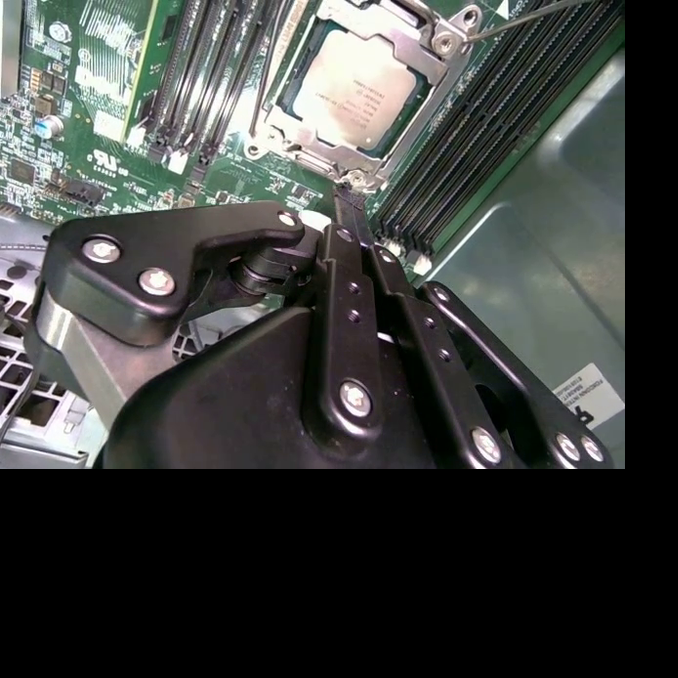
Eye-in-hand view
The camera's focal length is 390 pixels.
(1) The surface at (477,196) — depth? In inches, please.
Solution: 7.9
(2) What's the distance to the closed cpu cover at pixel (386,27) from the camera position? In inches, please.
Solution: 6.0
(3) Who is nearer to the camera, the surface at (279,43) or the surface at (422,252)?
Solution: surface at (279,43)
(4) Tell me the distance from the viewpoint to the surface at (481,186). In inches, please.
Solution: 7.7
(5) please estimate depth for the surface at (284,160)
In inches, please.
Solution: 7.6
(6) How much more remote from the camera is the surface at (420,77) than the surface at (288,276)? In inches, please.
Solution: 2.0
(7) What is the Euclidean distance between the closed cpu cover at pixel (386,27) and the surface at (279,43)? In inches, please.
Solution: 1.7
